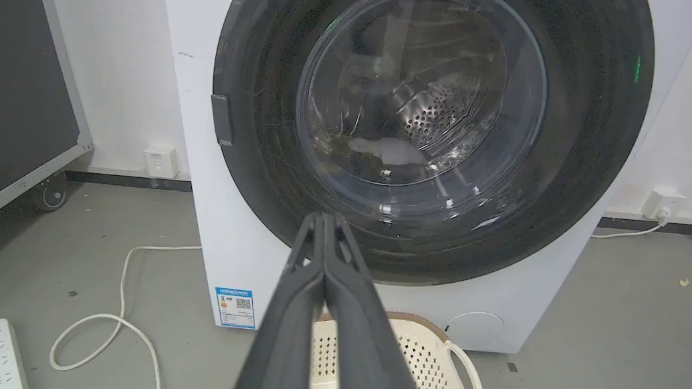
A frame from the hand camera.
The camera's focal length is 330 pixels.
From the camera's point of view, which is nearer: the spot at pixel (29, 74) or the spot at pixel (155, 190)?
The spot at pixel (29, 74)
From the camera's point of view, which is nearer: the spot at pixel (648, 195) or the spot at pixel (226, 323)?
The spot at pixel (226, 323)
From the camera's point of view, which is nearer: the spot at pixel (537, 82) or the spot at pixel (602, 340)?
The spot at pixel (537, 82)
